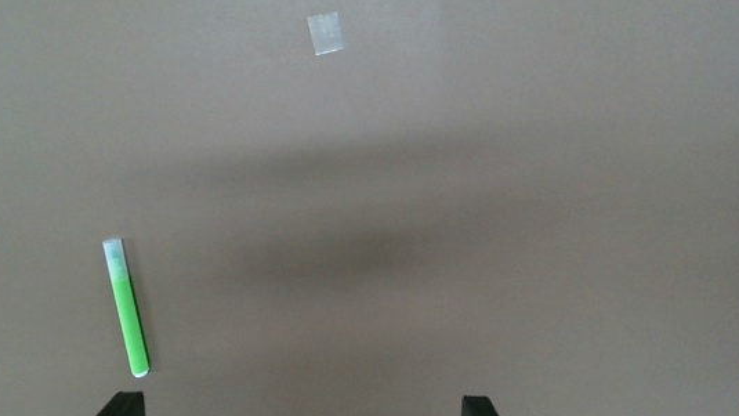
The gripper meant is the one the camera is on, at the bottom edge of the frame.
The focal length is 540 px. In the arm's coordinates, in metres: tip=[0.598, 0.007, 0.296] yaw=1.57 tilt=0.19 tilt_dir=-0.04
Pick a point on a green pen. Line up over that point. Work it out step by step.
Green pen: pixel (126, 310)
Spot straight below the gripper: (328, 181)
Error right in the image: about -0.184 m
Error up in the image: about -0.114 m
Image right, in the arm's axes = (cos(yaw), sin(yaw)) = (cos(1.57), sin(1.57)) = (0.001, 1.000)
Image up, in the arm's axes = (-sin(yaw), cos(yaw)) = (-1.000, 0.001)
Move = error right * image right + error up * image up = -0.184 * (0.001, 1.000) + (-0.114) * (-1.000, 0.001) = (0.114, -0.184) m
Target = tip + move = (0.598, 0.007) + (0.114, -0.184) = (0.712, -0.177) m
Length of the move = sqrt(0.114^2 + (-0.184)^2) = 0.216 m
Lined up already (within 0.02 m)? 0.216 >= 0.02, so no
